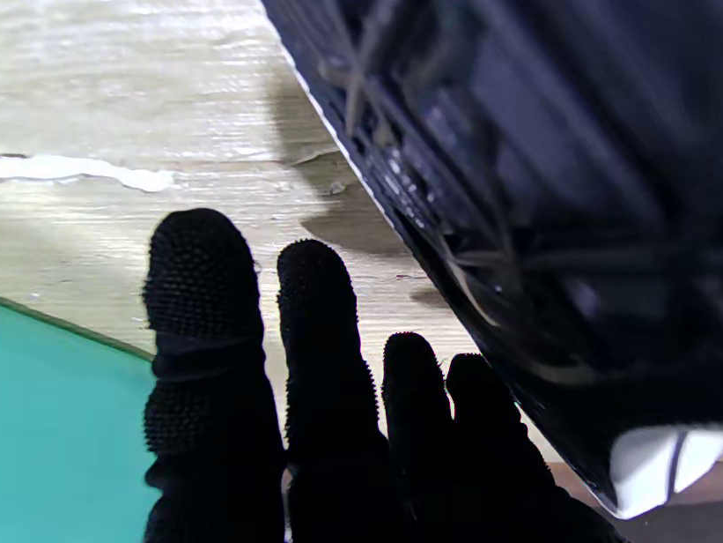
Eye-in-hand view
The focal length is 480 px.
Question: Distance between the spot at pixel column 85, row 390 and the spot at pixel column 327, row 132 please
Give it in cm. Leave out the unit.
Answer: 16.9

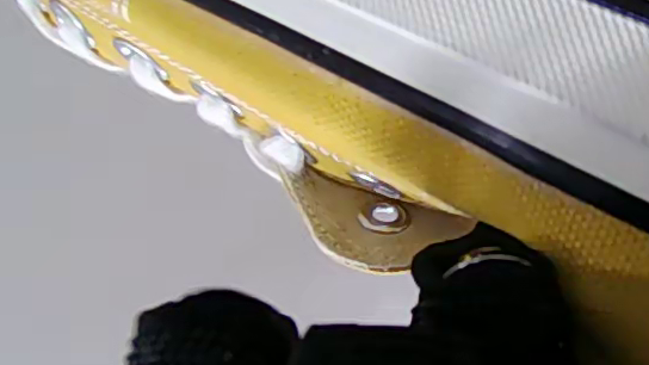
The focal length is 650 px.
Question: Distance between the spot at pixel column 226, row 264 and the spot at pixel column 91, row 282 please
Give it in cm. Leave out the unit.
Answer: 8.4

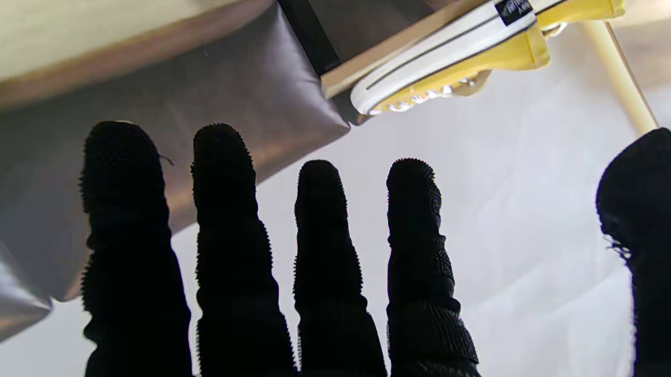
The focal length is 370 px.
Question: Distance between the spot at pixel column 115, row 85 and the spot at pixel column 342, row 34 please
Give it in cm. Leave out the unit.
Answer: 30.2

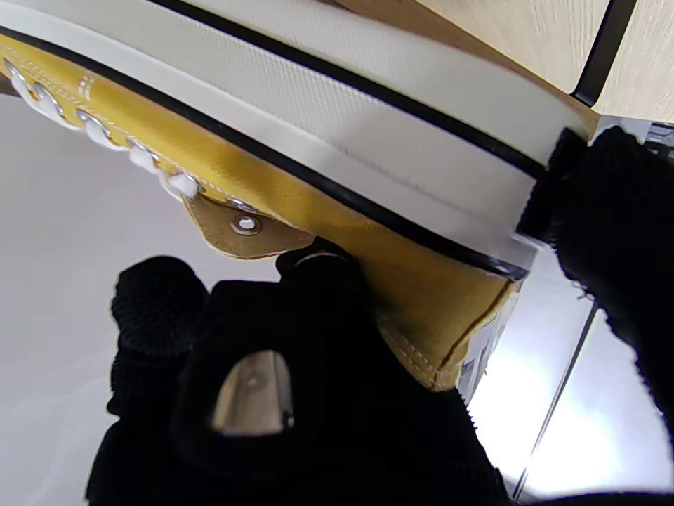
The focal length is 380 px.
Question: Distance between the spot at pixel column 74, row 140 and the spot at pixel column 585, row 436 please
Give it in cm. Leave out the unit.
Answer: 303.1

